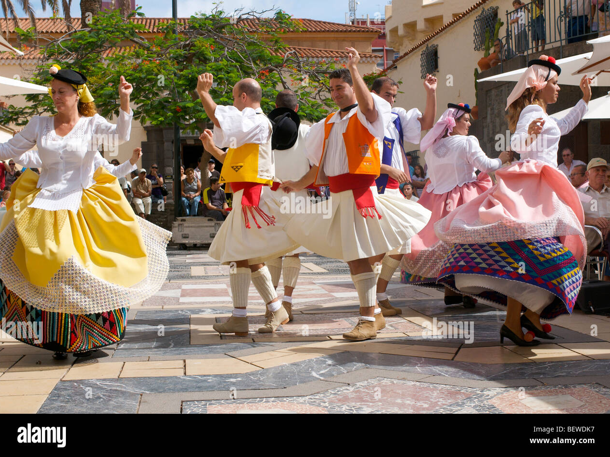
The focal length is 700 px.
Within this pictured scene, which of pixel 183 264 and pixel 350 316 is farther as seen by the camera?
pixel 183 264

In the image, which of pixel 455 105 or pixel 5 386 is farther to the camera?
pixel 455 105

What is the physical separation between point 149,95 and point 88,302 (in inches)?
456

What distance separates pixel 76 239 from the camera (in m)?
4.42

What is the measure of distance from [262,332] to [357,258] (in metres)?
1.06

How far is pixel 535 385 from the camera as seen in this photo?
3660 mm

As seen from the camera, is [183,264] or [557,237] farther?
[183,264]

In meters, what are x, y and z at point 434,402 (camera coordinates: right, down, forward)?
(0.62, 0.84, 3.38)

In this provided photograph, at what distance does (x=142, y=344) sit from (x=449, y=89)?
19545 millimetres

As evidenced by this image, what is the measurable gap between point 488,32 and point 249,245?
14.7 m

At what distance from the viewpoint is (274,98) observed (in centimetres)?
1473

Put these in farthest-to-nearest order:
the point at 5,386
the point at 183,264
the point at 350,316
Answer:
the point at 183,264, the point at 350,316, the point at 5,386

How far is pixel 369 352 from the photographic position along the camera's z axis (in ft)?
14.8

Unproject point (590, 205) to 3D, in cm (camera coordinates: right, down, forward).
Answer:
(283, -22, 695)

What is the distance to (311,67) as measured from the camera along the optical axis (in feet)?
51.5

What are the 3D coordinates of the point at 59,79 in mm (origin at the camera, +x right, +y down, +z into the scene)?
(-1619, -985, 4643)

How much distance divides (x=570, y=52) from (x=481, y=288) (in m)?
8.87

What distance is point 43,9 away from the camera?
36.8m

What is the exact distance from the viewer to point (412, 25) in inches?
1162

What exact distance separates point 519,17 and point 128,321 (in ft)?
38.4

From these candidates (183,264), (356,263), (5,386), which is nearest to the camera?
(5,386)

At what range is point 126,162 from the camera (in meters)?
5.27

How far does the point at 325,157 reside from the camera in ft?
16.7
